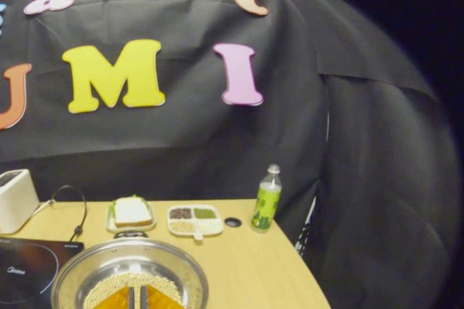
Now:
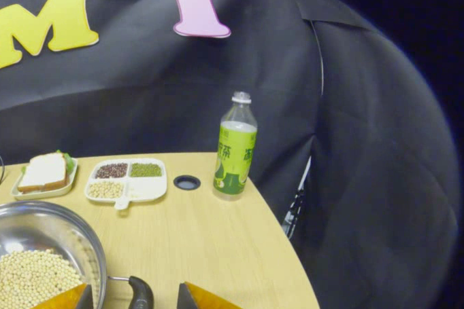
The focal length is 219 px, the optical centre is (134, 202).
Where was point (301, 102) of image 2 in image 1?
[309, 154]
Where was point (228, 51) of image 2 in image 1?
[258, 113]
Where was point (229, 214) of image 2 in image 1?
[264, 244]
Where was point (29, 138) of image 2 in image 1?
[100, 179]
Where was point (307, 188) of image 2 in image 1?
[312, 222]
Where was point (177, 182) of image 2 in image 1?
[226, 221]
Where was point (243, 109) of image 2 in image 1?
[274, 176]
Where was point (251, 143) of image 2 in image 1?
[278, 197]
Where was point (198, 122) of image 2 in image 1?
[232, 173]
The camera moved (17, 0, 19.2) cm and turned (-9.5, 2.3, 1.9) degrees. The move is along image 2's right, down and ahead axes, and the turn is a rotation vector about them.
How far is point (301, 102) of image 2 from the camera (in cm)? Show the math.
Same point in image 1: (309, 154)
Lens distortion: too large to triangulate
Depth by eye ~ 49.5 cm
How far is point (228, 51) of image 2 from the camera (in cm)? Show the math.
Same point in image 1: (258, 113)
Lens distortion: too large to triangulate
Depth by eye ~ 44.6 cm
